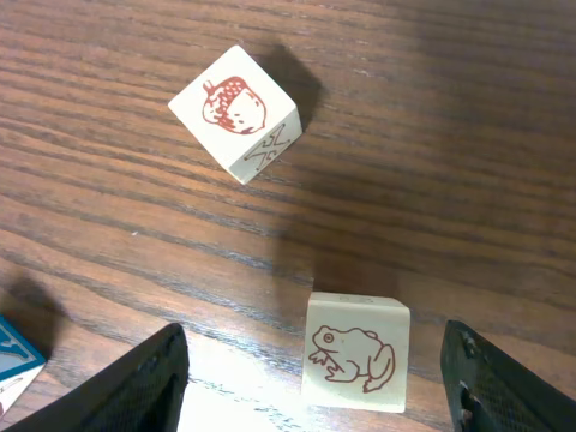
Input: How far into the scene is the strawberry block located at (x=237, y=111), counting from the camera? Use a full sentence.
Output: The strawberry block located at (x=237, y=111) has a depth from the camera of 4.9 inches.
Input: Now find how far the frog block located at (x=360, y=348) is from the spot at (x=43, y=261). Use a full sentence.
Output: The distance separating the spot at (x=43, y=261) and the frog block located at (x=360, y=348) is roughly 5.0 inches.
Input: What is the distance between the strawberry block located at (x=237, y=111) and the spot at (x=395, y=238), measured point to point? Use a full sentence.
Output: The segment joining the strawberry block located at (x=237, y=111) and the spot at (x=395, y=238) has a length of 2.9 inches.
